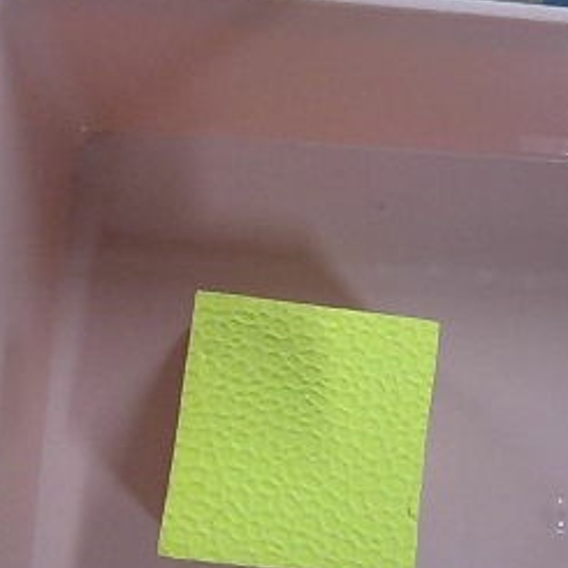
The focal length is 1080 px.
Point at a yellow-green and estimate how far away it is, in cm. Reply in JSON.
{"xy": [304, 406], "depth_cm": 26.0}
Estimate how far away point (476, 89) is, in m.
0.297
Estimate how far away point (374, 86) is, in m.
0.296
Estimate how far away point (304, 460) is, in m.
0.257
